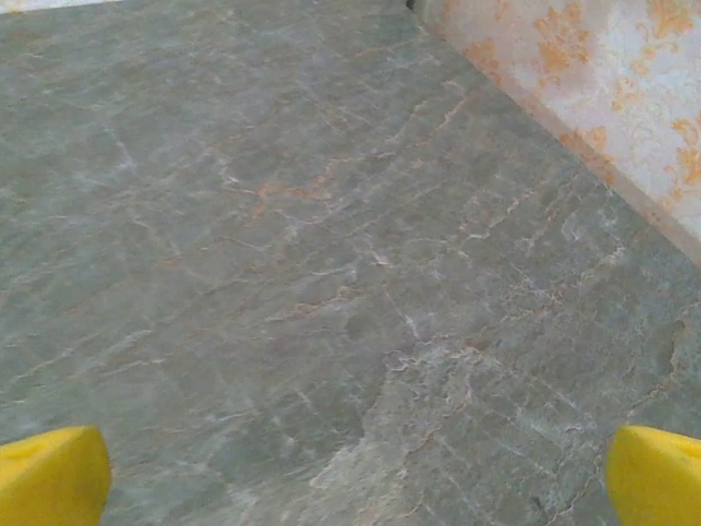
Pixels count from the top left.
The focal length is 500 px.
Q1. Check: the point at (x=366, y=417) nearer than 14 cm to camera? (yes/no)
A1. No.

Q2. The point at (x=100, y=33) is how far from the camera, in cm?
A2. ~38.0 cm.

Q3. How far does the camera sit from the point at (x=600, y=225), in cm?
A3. ~29.2 cm.

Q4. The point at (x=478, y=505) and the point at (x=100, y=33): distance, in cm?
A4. ~41.0 cm.

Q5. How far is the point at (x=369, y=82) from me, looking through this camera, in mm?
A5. ~368 mm.

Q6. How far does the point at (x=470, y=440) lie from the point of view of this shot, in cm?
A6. ~20.4 cm.

